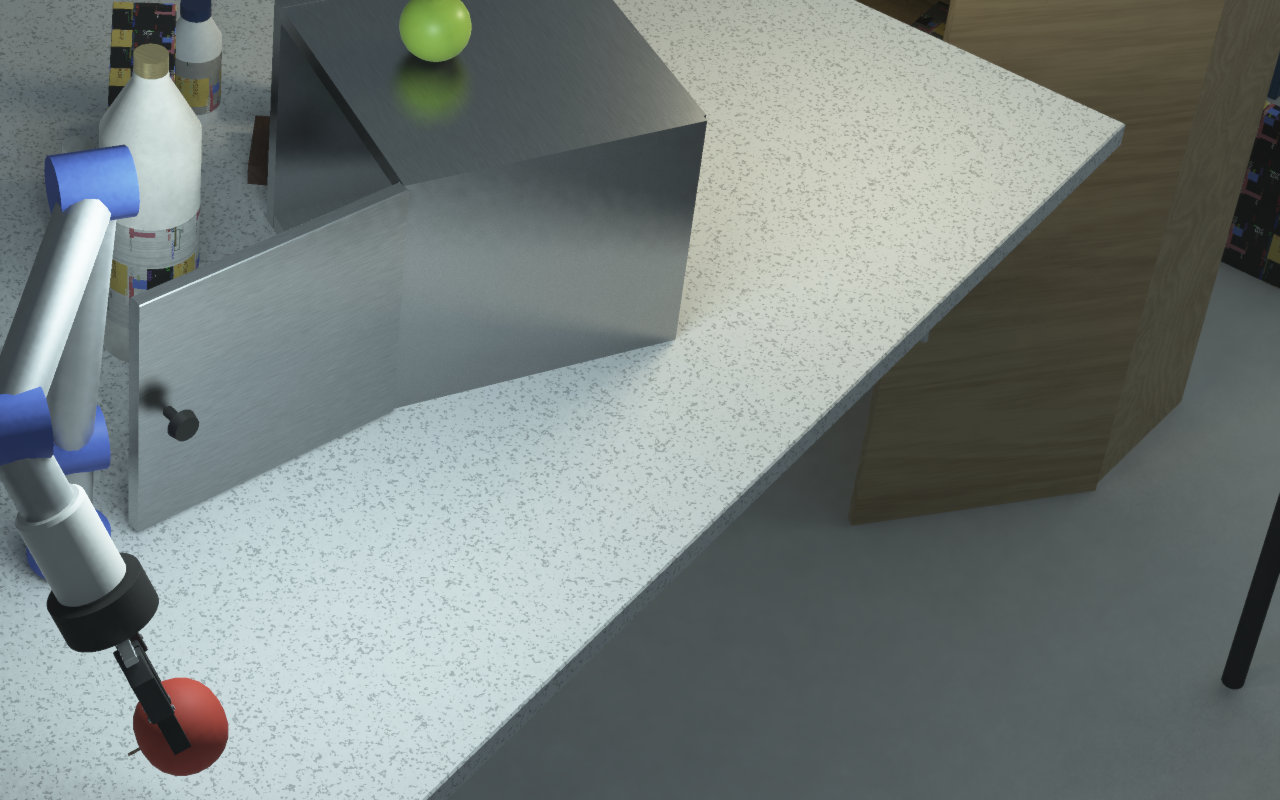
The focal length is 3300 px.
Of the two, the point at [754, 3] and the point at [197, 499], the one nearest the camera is the point at [197, 499].
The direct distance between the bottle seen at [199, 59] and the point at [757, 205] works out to 1.8 feet.
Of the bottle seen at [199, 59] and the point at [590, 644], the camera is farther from the bottle seen at [199, 59].
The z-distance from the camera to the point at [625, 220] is 9.6 feet.
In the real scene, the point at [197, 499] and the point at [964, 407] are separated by 4.7 feet, point to point.
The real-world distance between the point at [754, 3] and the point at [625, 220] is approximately 2.1 feet.
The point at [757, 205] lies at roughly 10.6 feet from the camera.
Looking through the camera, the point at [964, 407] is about 13.2 feet away.
